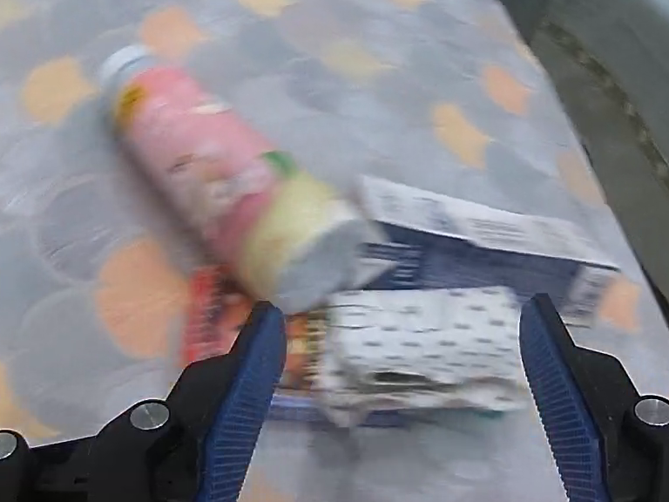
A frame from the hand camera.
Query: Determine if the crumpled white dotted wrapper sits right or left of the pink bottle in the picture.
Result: Right.
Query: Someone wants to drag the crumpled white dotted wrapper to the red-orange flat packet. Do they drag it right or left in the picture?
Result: Left.
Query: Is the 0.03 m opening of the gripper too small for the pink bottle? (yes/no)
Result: Yes.
